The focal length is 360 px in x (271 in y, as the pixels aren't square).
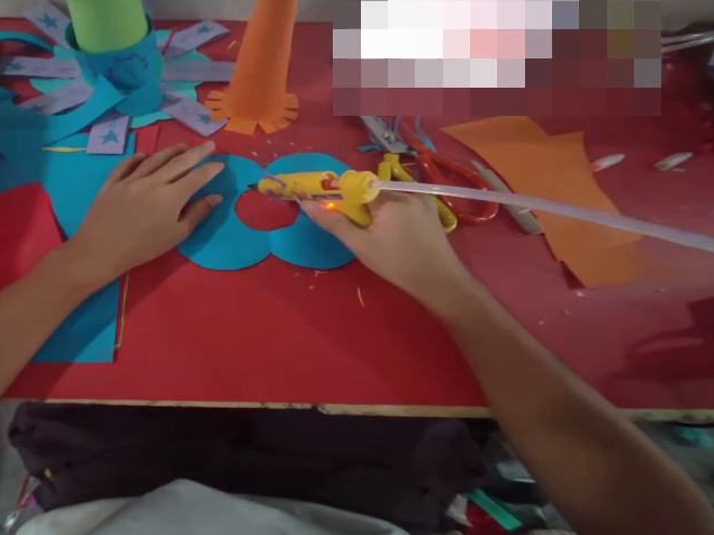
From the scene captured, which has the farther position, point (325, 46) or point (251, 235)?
point (325, 46)

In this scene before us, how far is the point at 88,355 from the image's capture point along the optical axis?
9.30 inches

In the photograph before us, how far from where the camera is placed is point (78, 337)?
23.7 centimetres

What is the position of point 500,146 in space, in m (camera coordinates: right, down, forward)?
(0.138, -0.169, 0.462)

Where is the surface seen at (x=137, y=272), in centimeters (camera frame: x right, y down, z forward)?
(-18.1, 0.7, 27.0)

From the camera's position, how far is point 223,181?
0.322 meters

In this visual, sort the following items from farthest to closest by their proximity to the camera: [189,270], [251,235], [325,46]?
[325,46] → [251,235] → [189,270]

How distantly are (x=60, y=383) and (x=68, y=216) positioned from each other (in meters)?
0.193

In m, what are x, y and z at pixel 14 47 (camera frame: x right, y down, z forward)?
(-0.374, -0.346, 0.287)

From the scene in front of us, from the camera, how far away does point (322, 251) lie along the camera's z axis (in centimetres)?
34.1

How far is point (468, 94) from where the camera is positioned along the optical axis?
0.698 m

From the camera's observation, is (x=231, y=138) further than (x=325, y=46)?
No

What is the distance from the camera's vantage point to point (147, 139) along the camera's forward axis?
311mm

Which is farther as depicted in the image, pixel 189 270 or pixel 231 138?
pixel 231 138

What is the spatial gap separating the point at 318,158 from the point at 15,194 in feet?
1.009

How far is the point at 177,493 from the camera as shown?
292 millimetres

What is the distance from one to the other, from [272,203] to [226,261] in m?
0.091

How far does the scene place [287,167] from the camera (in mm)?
355

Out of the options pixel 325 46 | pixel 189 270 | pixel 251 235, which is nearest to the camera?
pixel 189 270

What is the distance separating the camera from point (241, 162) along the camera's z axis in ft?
1.114

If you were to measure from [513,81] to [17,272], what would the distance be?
0.773m

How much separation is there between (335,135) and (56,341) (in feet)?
1.253

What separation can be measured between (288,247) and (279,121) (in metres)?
0.187
